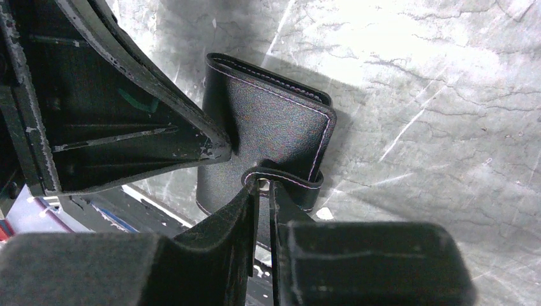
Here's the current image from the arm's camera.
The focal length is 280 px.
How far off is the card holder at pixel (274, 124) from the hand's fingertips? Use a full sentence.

The Euclidean distance from the gripper fingertips to the card holder at pixel (274, 124) is 35 millimetres.

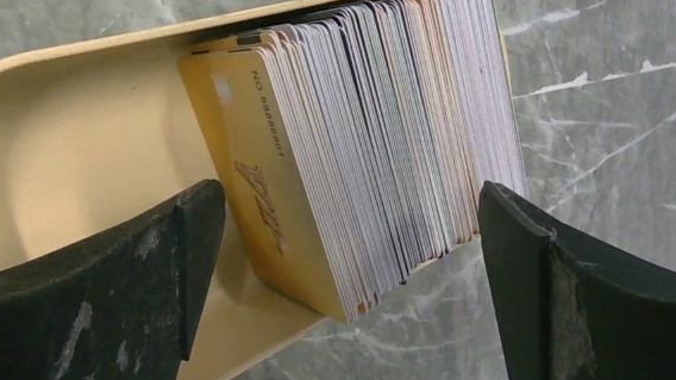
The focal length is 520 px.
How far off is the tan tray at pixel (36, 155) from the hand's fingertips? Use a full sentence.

The Euclidean distance from the gripper fingertips to the tan tray at pixel (36, 155) is 93 millimetres.

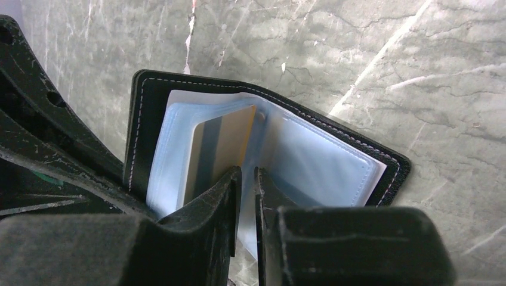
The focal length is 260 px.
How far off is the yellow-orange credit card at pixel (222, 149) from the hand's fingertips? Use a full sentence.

The Euclidean distance from the gripper fingertips to the yellow-orange credit card at pixel (222, 149) is 26 millimetres.

